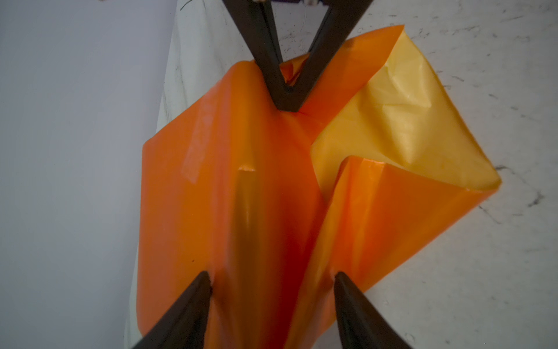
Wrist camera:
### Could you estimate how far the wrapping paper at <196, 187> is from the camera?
11.6 cm.

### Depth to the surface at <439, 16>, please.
11.6 cm.

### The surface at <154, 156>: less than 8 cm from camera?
No.

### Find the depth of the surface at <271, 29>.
10.2 cm.

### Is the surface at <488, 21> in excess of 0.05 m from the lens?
Yes.

